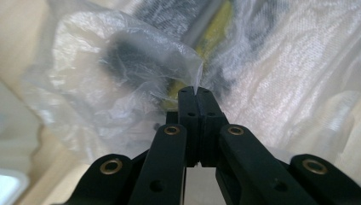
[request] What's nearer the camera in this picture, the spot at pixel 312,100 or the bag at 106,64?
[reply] Looks like the spot at pixel 312,100.
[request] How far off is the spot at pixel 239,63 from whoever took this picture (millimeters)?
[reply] 171mm, roughly.
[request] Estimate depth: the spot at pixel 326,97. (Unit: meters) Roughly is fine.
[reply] 0.16m or so.
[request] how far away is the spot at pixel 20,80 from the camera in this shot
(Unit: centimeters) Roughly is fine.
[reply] 20cm from the camera.
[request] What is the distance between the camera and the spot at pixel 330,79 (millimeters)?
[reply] It's about 160mm away.
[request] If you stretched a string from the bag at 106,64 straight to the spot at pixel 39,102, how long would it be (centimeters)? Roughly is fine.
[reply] Around 8cm.
